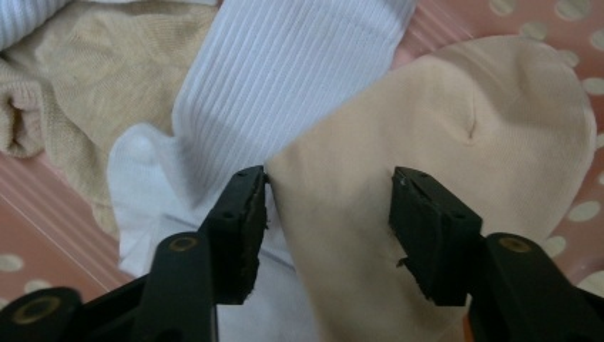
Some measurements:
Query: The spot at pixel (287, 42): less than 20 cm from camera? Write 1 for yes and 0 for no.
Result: 1
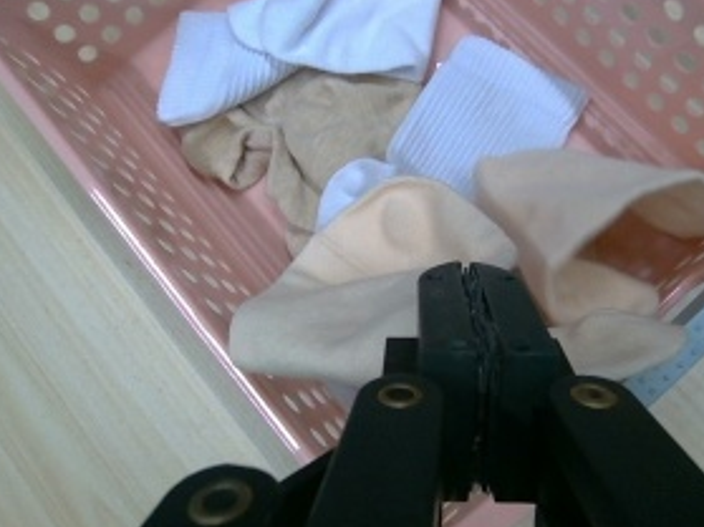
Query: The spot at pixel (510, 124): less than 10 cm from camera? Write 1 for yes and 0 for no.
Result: 0
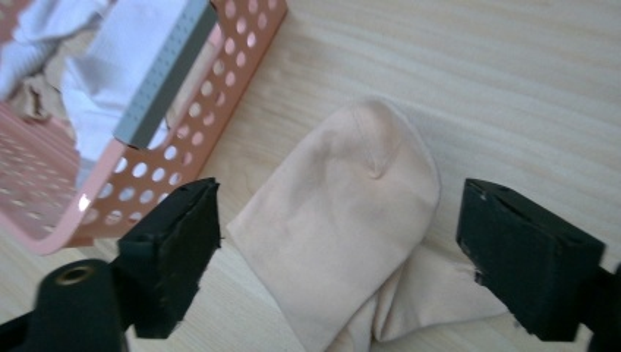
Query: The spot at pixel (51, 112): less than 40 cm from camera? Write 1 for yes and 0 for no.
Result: 1
